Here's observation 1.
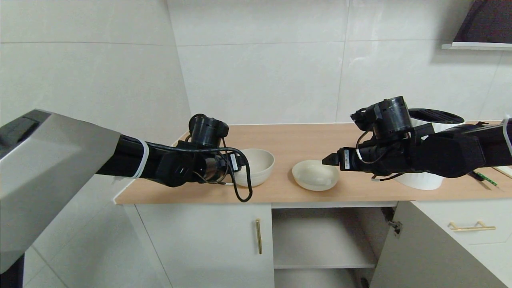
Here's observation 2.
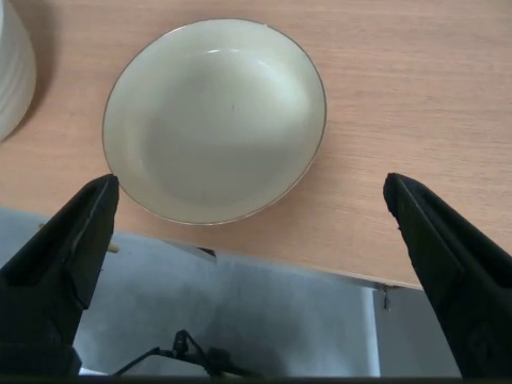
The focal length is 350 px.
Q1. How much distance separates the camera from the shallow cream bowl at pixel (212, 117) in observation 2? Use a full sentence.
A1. The distance between the camera and the shallow cream bowl at pixel (212, 117) in observation 2 comes out to 241 mm.

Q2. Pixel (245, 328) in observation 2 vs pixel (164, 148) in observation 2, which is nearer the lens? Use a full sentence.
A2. Of pixel (245, 328) in observation 2 and pixel (164, 148) in observation 2, the camera is closer to pixel (164, 148) in observation 2.

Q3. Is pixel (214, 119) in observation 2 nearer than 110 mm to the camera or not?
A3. no

